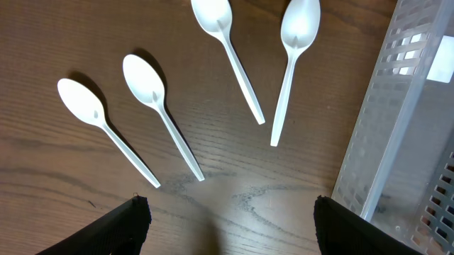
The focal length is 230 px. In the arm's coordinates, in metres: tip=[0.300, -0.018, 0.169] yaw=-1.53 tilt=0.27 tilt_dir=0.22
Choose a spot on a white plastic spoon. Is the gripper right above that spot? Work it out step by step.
White plastic spoon: pixel (82, 103)
Spot straight below the gripper: (235, 128)
Gap right in the image ~ -0.181 m
Gap up in the image ~ 0.027 m
Image right, in the arm's axes = (cos(yaw), sin(yaw)) = (cos(-1.53), sin(-1.53)) = (0.041, -0.999)
Image up, in the arm's axes = (-sin(yaw), cos(yaw)) = (0.999, 0.041)
Move = gap right * image right + gap up * image up = -0.181 * (0.041, -0.999) + 0.027 * (0.999, 0.041) = (0.020, 0.182) m
Target = tip + move = (0.300, -0.018) + (0.020, 0.182) = (0.320, 0.164) m
Distance to move = sqrt(0.020**2 + 0.182**2) = 0.183 m
Lined up (within 0.02 m)? 0.183 >= 0.02, so no
